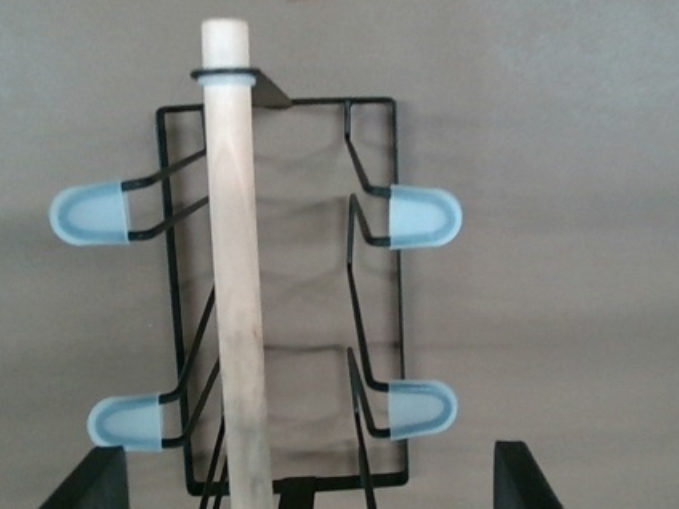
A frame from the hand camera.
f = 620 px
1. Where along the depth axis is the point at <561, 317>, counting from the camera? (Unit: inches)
It's 14.3in away.
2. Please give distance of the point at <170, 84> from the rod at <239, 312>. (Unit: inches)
approx 7.9in
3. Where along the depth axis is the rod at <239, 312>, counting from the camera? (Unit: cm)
Maybe 18.1cm.
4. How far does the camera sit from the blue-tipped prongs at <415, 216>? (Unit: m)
Looks like 0.205m.
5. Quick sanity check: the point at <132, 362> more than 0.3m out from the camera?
Yes
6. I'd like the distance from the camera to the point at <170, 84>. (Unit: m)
Depth: 0.337m.
